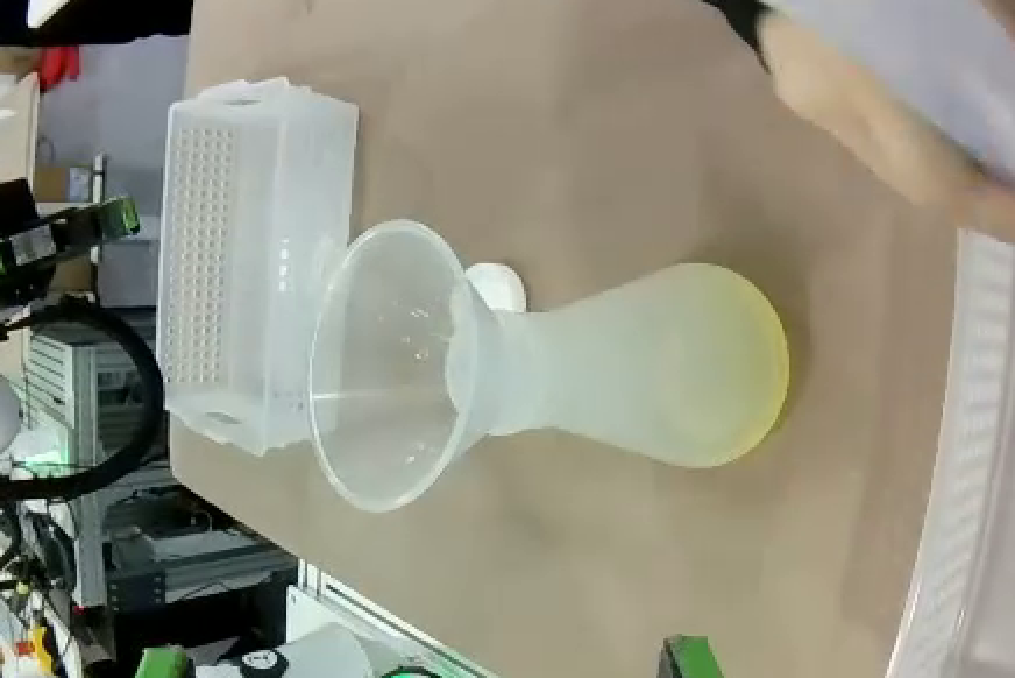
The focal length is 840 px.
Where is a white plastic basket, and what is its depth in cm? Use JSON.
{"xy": [229, 182], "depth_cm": 76.7}
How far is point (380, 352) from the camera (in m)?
0.325
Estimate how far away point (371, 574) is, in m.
0.668
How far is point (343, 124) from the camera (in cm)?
62.0
